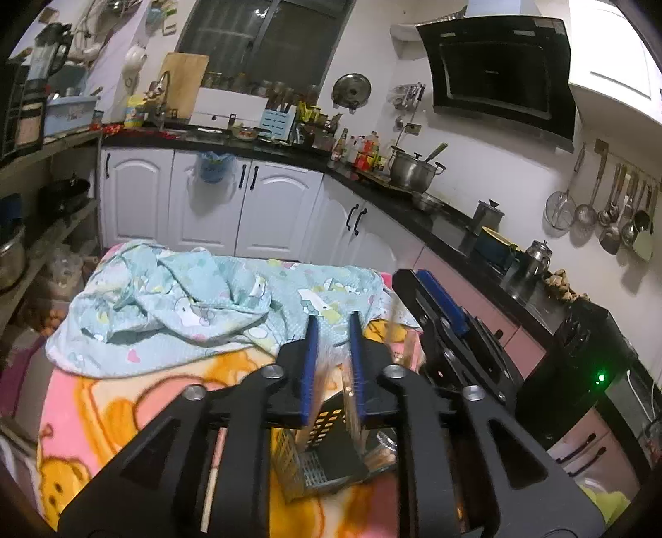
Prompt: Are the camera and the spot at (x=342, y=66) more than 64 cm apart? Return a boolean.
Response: True

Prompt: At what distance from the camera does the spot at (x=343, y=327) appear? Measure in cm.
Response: 46.6 cm.

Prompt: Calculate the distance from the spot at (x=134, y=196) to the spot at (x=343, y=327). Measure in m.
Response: 1.242 m.

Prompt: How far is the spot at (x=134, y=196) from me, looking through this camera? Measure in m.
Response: 0.987 m.

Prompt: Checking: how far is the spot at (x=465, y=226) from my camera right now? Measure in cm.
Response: 103.6 cm.

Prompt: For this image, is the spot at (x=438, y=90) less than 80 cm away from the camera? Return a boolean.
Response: False

